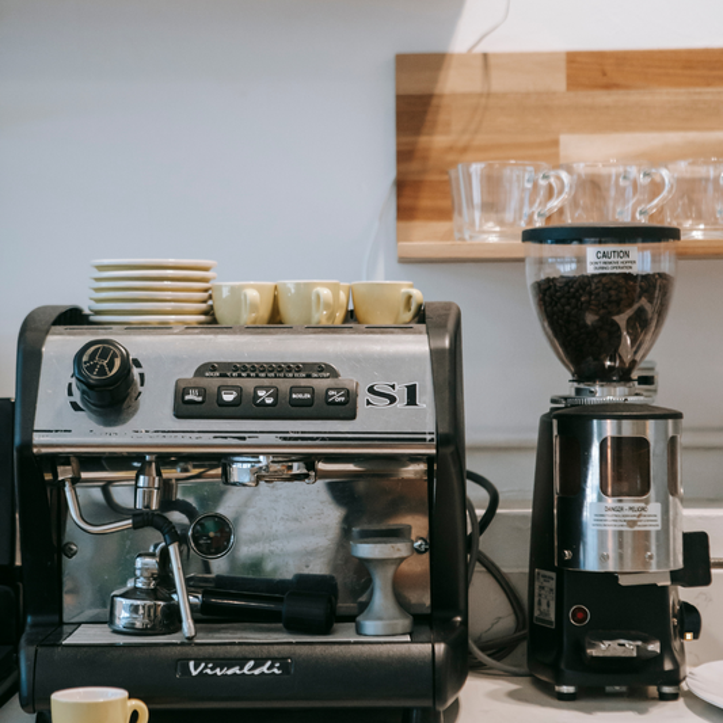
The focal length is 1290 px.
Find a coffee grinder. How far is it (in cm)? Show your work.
Location: (608, 468)
Endpoints: (600, 228), (616, 692)
Apparent size = √((616 - 600)² + (692 - 228)²) = 464 px
True size ≈ 42.3 cm
Depth = focal length · true size / apparent size = 1290 · 42.3 / 464 = 117.6 cm
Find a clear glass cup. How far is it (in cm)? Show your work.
Location: (503, 198)
Endpoints: (453, 209), (569, 185)
Apparent size = √((569 - 453)² + (209 - 185)²) = 118 px
True size ≈ 12.2 cm
Depth = focal length · true size / apparent size = 1290 · 12.2 / 118 = 133.4 cm
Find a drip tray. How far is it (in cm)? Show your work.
Location: (225, 636)
Endpoints: (63, 642), (407, 636)
Apparent size = √((407 - 63)² + (642 - 636)²) = 344 px
True size ≈ 29.5 cm
Depth = focal length · true size / apparent size = 1290 · 29.5 / 344 = 110.6 cm
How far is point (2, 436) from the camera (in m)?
1.253
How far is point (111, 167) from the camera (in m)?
1.480
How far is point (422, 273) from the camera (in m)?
1.470
